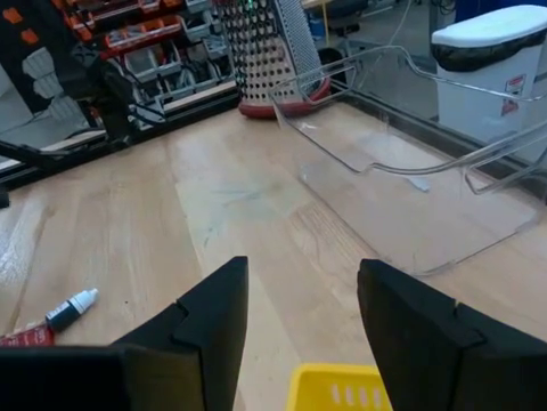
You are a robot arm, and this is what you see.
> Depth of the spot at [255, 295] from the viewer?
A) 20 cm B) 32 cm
B
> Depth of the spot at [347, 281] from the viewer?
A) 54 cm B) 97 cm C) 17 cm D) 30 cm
D
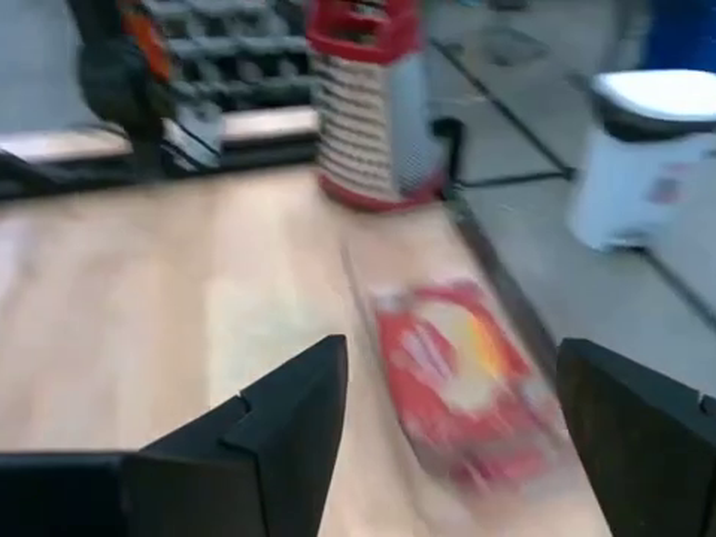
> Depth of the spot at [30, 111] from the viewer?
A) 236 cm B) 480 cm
A
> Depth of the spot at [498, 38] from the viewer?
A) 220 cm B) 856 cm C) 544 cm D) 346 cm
D
